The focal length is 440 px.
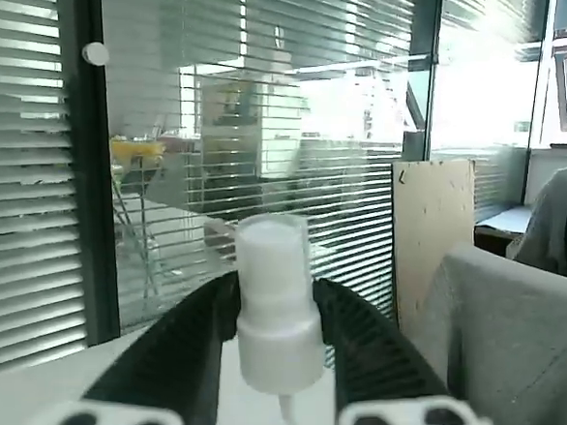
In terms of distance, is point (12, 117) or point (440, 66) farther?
point (440, 66)

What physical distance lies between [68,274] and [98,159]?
0.176 metres

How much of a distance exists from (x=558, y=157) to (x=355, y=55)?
1.409m

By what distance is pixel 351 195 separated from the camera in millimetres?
1113

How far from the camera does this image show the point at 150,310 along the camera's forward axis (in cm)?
78.5

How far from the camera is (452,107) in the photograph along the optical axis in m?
1.356

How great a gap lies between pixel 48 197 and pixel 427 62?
103.9cm

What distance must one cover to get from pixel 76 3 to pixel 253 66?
0.318 metres

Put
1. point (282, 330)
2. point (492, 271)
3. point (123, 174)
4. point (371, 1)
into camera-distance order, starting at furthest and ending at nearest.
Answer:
point (371, 1)
point (123, 174)
point (492, 271)
point (282, 330)

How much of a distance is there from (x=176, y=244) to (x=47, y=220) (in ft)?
0.732

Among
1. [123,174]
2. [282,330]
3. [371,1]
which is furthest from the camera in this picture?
[371,1]

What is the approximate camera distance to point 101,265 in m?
0.682

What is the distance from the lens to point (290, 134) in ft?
3.028

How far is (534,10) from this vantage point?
1638 mm

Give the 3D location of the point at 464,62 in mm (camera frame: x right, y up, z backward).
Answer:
(564, 467, -1353)

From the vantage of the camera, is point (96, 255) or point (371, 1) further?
point (371, 1)

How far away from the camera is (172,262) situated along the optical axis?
79.3cm

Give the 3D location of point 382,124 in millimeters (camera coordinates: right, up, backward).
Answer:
(261, 231, -1142)

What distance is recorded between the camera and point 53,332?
657mm

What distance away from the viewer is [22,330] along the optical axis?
24.77 inches

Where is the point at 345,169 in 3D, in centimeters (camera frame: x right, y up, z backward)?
(15.5, 10.6, -107.7)

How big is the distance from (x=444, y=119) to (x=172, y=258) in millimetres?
963

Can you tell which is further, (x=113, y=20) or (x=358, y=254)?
(x=358, y=254)
